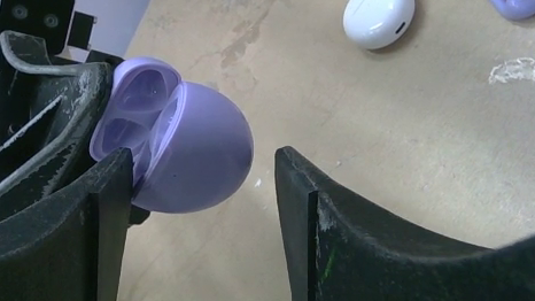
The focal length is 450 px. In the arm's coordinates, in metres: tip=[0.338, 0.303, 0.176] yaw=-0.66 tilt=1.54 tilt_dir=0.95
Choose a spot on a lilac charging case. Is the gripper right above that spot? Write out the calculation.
Lilac charging case: pixel (188, 138)
Going straight down, the gripper lands at: (454, 251)
Error right in the picture ≈ 0.009 m, ignoring height (the point only appears left of the landing spot because of the viewpoint)
Error up in the picture ≈ -0.003 m
Picture right, in the arm's axes = (cos(yaw), sin(yaw)) = (cos(-0.66), sin(-0.66)) = (0.790, -0.613)
Picture up, in the arm's axes = (-sin(yaw), cos(yaw)) = (0.613, 0.790)
Move = error right · picture right + error up · picture up = 0.009 · (0.790, -0.613) + (-0.003) · (0.613, 0.790) = (0.005, -0.008) m
Target = tip + move = (0.338, 0.303) + (0.005, -0.008) = (0.343, 0.295) m
Distance to move = √(0.005² + (-0.008)²) = 0.009 m
Lined up (within 0.02 m)? 0.009 < 0.02, so yes
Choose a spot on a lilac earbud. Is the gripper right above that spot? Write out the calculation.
Lilac earbud: pixel (522, 4)
Going straight down, the gripper lands at: (454, 251)
Error right in the picture ≈ 0.080 m
Error up in the picture ≈ 0.104 m
Picture right, in the arm's axes = (cos(yaw), sin(yaw)) = (cos(-0.66), sin(-0.66)) = (0.790, -0.613)
Picture up, in the arm's axes = (-sin(yaw), cos(yaw)) = (0.613, 0.790)
Move = error right · picture right + error up · picture up = 0.080 · (0.790, -0.613) + 0.104 · (0.613, 0.790) = (0.127, 0.033) m
Target = tip + move = (0.338, 0.303) + (0.127, 0.033) = (0.465, 0.336) m
Distance to move = √(0.127² + 0.033²) = 0.131 m
Lined up (within 0.02 m)? 0.131 ≥ 0.02, so no
